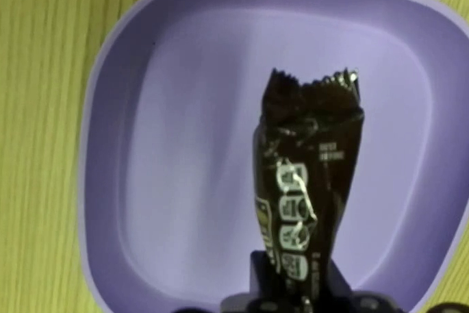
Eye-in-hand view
Q: width of the brown-wrapped snack bar? Roughly is fine. Spell it out.
A: Twenty-six millimetres
Q: Is it the purple plate or the brown-wrapped snack bar that's farther from the camera?
A: The purple plate
Q: What would the brown-wrapped snack bar measure tip to tip? Roughly is fine. Spell it out.
A: Fifty-three millimetres
